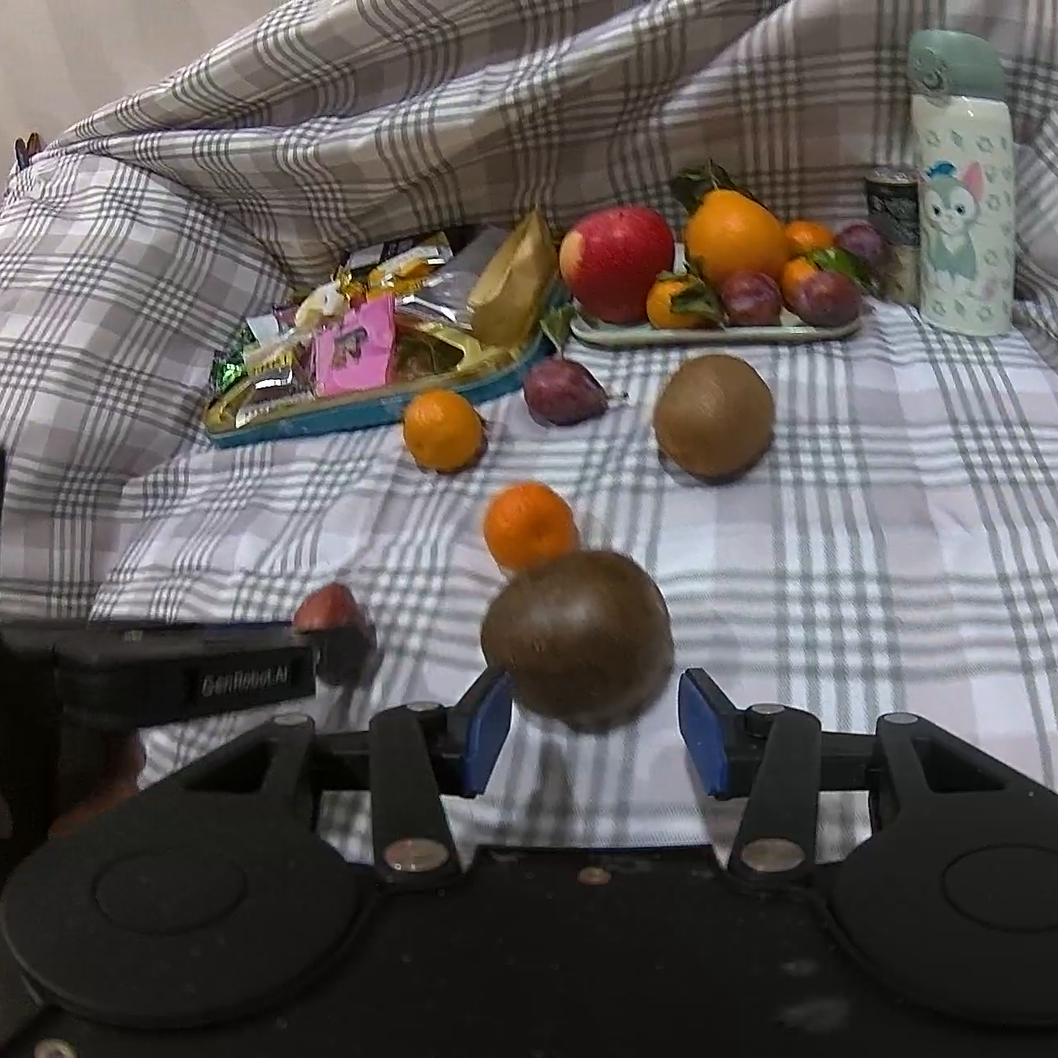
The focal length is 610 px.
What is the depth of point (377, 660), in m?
0.259
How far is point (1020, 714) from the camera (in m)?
0.173
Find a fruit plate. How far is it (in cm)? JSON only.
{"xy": [612, 336], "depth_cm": 36.5}
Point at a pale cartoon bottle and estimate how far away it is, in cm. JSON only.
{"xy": [964, 163], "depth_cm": 24.6}
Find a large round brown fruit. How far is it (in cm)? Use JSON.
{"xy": [715, 409], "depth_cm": 26.1}
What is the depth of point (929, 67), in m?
0.220
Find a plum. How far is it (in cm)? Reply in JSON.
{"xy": [752, 299], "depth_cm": 32.5}
